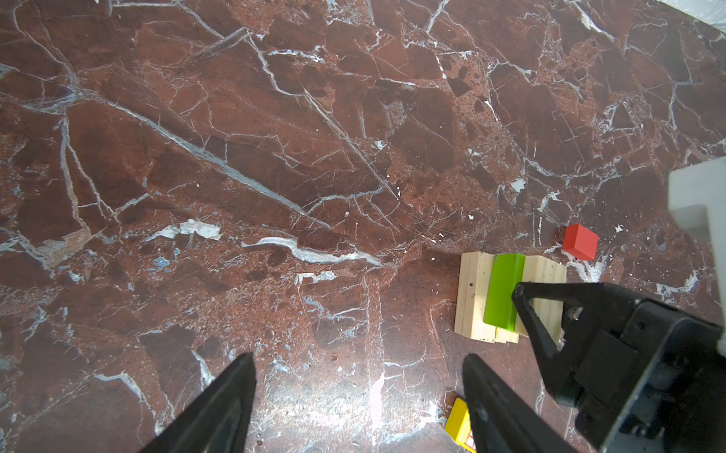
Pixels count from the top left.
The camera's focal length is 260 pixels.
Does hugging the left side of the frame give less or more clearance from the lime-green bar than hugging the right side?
more
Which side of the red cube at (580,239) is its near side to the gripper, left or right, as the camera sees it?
left
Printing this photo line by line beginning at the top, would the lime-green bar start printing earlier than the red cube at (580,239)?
no
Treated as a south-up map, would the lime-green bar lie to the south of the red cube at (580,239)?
no
